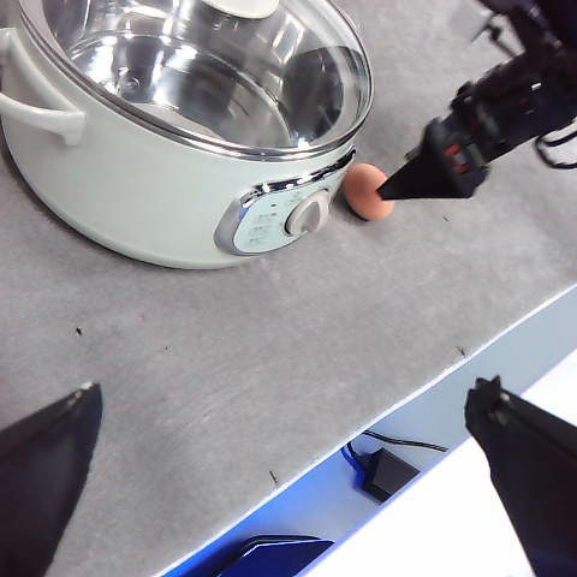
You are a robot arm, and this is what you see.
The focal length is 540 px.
so where's the egg relative to the camera? x, y, z please, in metres, axes x right, y down, z forward.

(0.070, -0.101, 0.505)

xyz of the round knob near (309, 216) relative to the camera, in metres, axes x right, y down, z forward.

(0.015, -0.050, 0.374)

